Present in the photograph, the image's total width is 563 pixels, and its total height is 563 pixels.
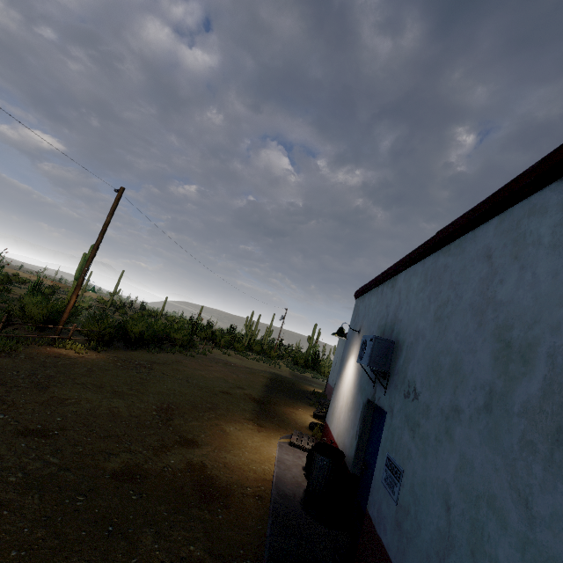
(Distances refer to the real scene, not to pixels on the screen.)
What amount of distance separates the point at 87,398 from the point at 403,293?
310 inches

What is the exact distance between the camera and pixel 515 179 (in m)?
2.87

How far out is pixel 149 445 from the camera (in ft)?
18.8

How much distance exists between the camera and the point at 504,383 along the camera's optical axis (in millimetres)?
2369

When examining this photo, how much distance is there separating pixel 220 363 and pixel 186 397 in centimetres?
1119

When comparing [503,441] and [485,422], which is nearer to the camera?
[503,441]

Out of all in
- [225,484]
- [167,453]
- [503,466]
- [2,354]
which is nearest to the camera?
[503,466]

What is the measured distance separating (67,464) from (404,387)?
17.6 feet

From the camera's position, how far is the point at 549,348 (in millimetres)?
2057

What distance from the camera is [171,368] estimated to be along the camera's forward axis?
44.4ft

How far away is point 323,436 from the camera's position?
28.0 ft

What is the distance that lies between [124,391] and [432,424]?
8.40 meters

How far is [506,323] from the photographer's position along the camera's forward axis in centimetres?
254

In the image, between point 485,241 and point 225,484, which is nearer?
point 485,241

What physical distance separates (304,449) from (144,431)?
4277mm

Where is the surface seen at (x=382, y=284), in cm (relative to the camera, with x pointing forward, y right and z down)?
(695, 249, 8)

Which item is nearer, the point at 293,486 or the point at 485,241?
the point at 485,241

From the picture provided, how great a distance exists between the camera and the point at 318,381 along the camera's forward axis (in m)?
31.1

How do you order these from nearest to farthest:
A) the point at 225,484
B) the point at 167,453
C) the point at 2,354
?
1. the point at 225,484
2. the point at 167,453
3. the point at 2,354

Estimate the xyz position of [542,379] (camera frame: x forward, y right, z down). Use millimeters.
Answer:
(2041, 1891, 711)

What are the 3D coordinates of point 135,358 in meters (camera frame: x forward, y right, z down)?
(13.99, -7.28, 3.83)

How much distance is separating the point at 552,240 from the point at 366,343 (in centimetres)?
364

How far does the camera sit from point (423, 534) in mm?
2822
